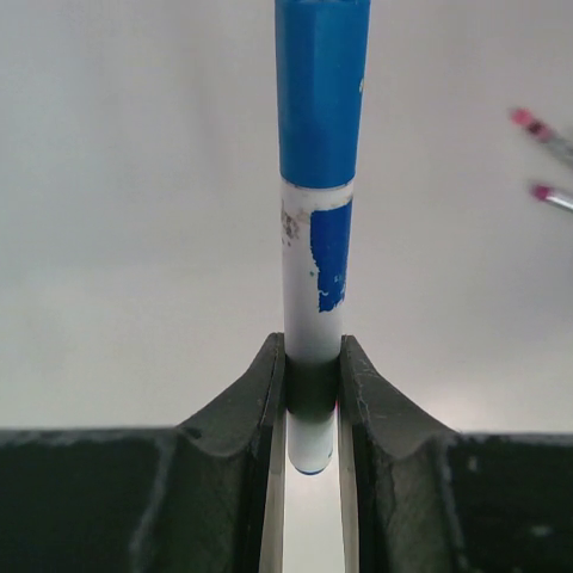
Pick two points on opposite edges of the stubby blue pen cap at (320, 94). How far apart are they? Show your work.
Actual size ≈ 1.4 cm
Edge pixels: (277, 94), (361, 94)
Size in pixels = 361 - 277 = 84 px
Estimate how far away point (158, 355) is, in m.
0.279
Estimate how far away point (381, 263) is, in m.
0.305
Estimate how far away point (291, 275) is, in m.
0.101
